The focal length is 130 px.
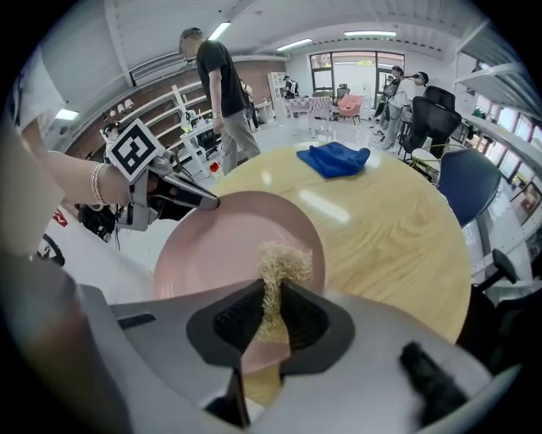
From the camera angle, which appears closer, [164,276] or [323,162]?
[164,276]

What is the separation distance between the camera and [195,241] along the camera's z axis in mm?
208

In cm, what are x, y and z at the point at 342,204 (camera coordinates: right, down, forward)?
(12.1, -2.2, 20.8)

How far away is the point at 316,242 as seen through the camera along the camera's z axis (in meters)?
0.156

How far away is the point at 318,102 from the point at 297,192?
2950mm

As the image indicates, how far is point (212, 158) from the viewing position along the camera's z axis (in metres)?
2.622

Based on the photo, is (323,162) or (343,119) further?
(343,119)

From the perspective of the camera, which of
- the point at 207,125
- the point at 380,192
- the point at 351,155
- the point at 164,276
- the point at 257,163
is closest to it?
the point at 164,276

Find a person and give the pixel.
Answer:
(215, 78)

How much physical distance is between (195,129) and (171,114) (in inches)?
80.92

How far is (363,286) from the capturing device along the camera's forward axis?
0.124 meters

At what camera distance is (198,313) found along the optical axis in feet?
0.163

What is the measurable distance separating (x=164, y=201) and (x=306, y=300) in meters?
0.259

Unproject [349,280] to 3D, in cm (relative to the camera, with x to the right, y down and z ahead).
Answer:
(9.2, 7.8, 13.3)

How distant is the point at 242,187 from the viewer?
0.961 ft

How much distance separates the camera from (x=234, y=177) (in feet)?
1.090

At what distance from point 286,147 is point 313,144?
0.297ft

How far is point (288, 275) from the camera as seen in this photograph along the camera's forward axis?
4.22 inches
